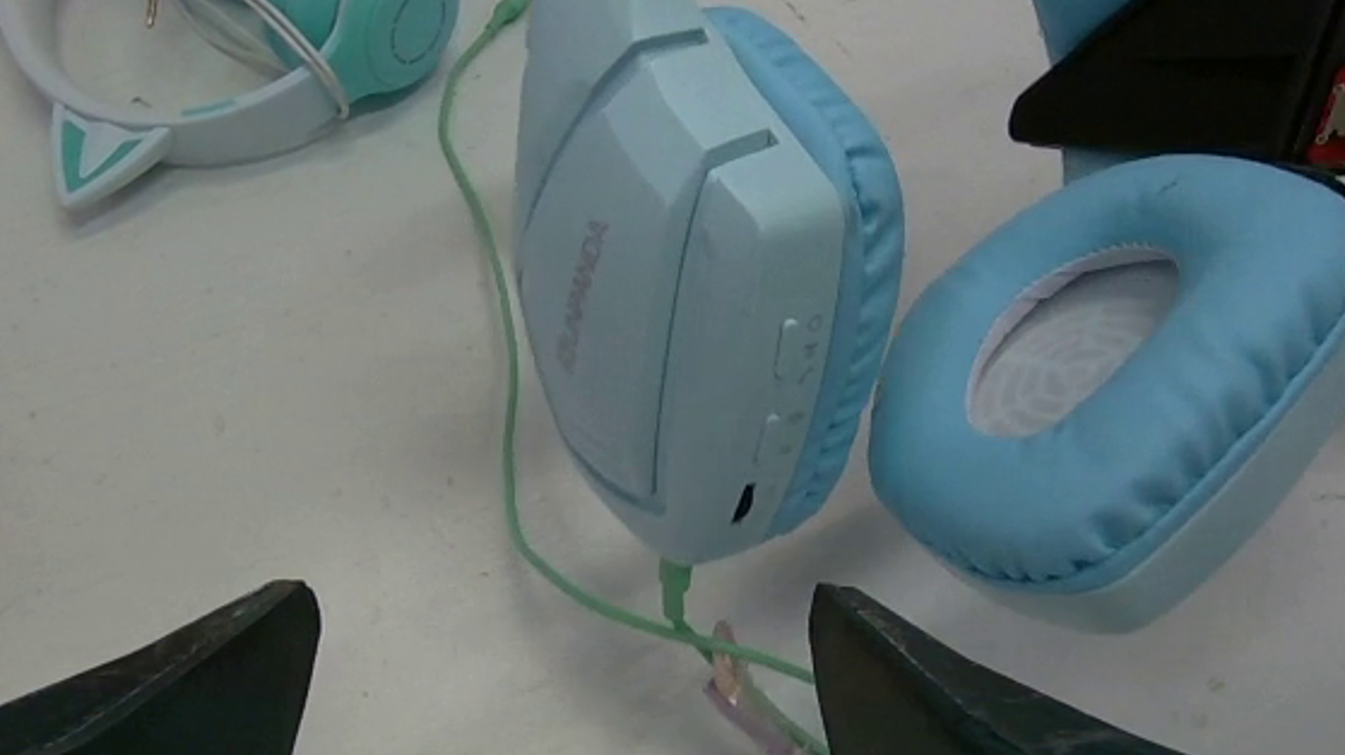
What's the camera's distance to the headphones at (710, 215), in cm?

Estimated at 18.4 cm.

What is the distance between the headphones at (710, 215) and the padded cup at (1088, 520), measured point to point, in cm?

About 9.4 cm.

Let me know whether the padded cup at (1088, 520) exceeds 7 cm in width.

yes

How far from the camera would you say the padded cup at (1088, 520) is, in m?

The padded cup at (1088, 520) sits about 0.182 m away.

